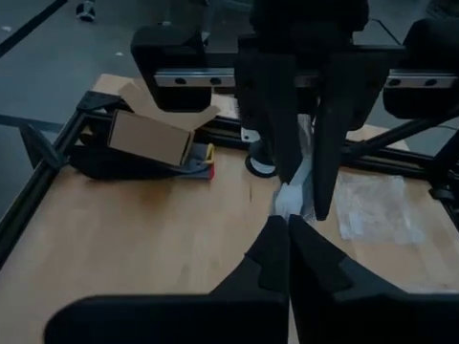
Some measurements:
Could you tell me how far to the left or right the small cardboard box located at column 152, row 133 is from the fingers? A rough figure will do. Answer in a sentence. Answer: To line the gripper up with the small cardboard box located at column 152, row 133, it needs to move 6 in left.
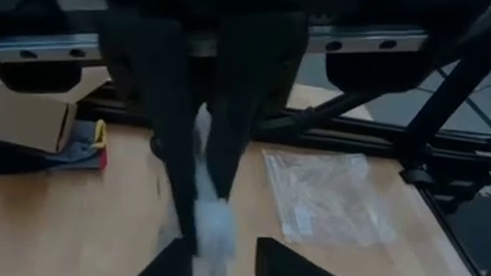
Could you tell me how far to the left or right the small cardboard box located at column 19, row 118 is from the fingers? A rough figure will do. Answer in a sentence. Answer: To line the gripper up with the small cardboard box located at column 19, row 118, it needs to move 7 in left.
